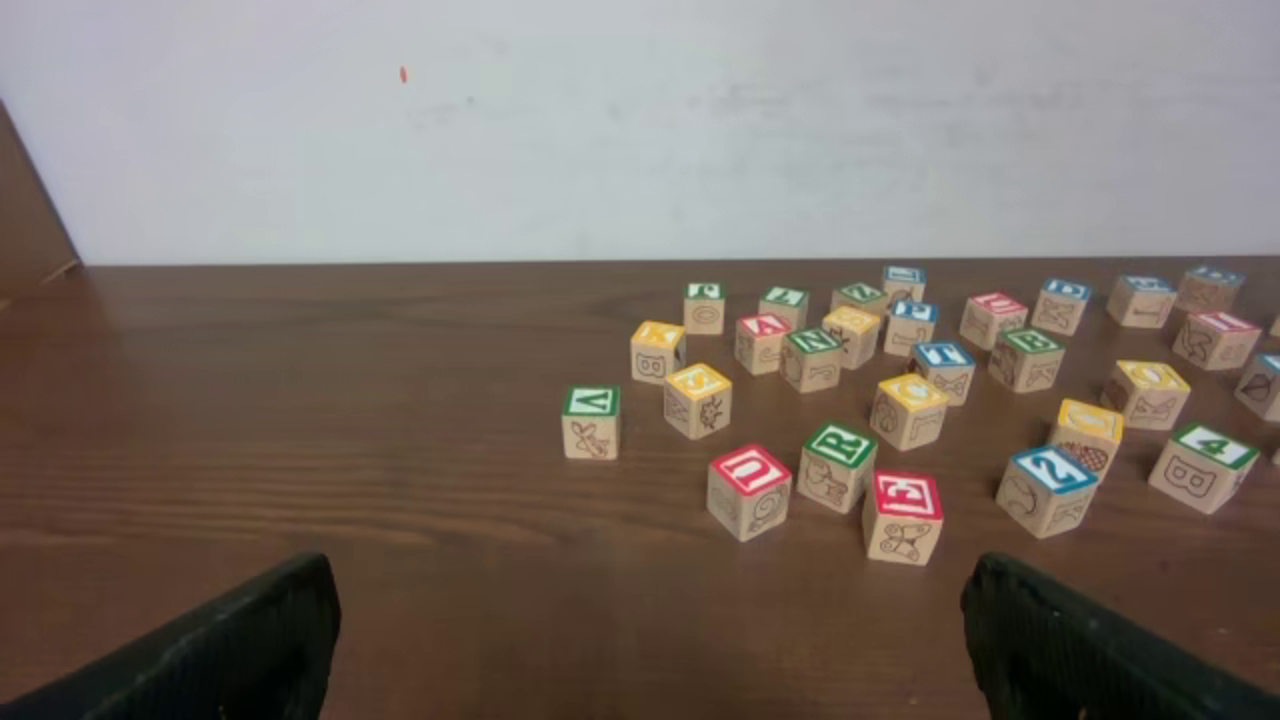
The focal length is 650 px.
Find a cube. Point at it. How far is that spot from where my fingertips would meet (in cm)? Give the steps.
Where the fingertips would meet: at (638, 591), depth ≈ 9.5 cm
Cube: at (749, 477), depth ≈ 31.4 cm
Ahead = object depth − fingertip depth = 31.4 − 9.5 = 21.9 cm
Right of the fingertips ≈ 5.1 cm
Down from the fingertips ≈ 2.2 cm
Distance = √(ahead² + right² + down²) = √(21.9² + 5.1² + 2.2²) = 22.6 cm
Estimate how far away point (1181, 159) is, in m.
0.567
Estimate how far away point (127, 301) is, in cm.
55.6
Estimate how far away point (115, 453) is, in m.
0.381
